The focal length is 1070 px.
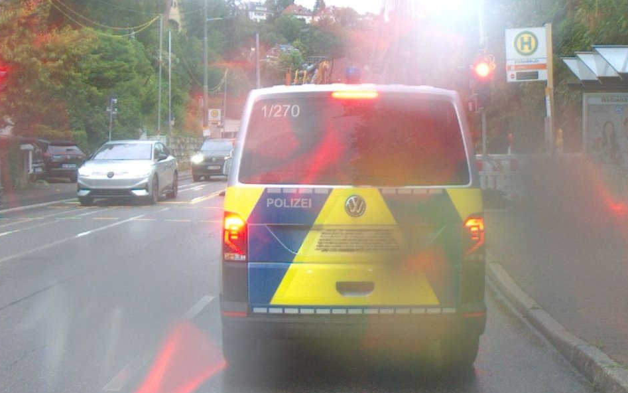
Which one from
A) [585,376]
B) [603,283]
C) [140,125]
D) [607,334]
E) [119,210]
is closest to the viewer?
[585,376]

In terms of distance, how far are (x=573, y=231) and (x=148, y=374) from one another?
1108cm

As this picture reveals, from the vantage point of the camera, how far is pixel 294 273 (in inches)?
276

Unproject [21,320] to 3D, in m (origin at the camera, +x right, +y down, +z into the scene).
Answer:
(-2.57, 1.04, 9.49)

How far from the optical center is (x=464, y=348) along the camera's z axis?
7.36m

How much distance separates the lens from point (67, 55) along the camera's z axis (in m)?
30.3

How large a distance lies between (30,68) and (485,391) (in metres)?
23.3

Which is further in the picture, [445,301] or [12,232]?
[12,232]

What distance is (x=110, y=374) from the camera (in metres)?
7.34

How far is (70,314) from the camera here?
9934 millimetres

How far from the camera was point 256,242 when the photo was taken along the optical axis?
22.8 ft

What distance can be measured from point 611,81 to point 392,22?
139ft

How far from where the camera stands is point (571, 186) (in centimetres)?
2276

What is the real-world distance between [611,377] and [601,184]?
12.6 meters

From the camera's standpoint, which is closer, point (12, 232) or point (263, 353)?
point (263, 353)

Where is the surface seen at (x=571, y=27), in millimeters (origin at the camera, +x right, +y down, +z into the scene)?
(6610, -4124, 27194)

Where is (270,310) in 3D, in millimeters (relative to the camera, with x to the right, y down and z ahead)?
(-287, 710, 7052)

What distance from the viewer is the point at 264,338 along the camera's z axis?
695 cm

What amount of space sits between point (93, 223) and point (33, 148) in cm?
1559

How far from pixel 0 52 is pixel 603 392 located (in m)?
23.8

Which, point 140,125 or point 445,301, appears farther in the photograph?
point 140,125

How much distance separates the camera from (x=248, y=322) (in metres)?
6.95

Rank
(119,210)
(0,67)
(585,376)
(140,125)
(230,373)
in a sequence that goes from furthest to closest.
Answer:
1. (140,125)
2. (0,67)
3. (119,210)
4. (585,376)
5. (230,373)
